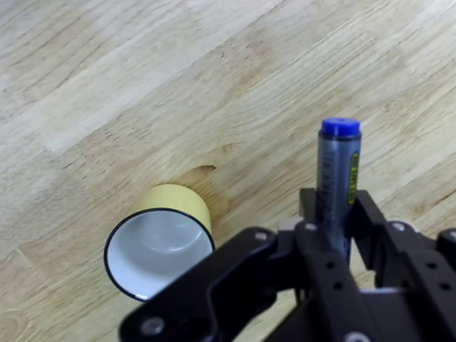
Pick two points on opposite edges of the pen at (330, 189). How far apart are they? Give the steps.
Real size: about 1.8 cm
Edges: (316, 189), (356, 191)
Size in pixels = sqrt((356 - 316)^2 + (191 - 189)^2) = 40 px
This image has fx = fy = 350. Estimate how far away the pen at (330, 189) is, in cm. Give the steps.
Distance = focal length * real size / size in pixels = 350 * 1.8 / 40 = 15.8 cm
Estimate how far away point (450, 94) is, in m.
0.410
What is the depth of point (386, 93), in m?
0.395
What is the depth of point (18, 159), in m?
0.348
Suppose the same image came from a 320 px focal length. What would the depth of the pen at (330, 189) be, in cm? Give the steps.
Distance = focal length * real size / size in pixels = 320 * 1.8 / 40 = 14.4 cm
